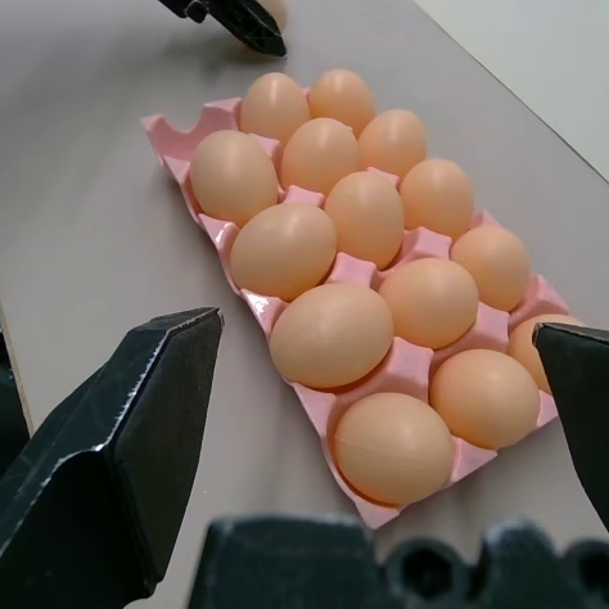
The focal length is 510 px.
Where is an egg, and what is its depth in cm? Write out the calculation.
Location: (395, 451)
Endpoints: (367, 398), (418, 499)
Span in pixels = √((418 - 367)² + (499 - 398)²) = 113 px
Actual span ≈ 3.8 cm
Distance from the camera = focal length × actual span / span in pixels = 510 × 3.8 / 113 = 17.2 cm
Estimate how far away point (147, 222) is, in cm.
26.3
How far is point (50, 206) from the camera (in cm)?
25.7
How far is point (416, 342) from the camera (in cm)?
20.6
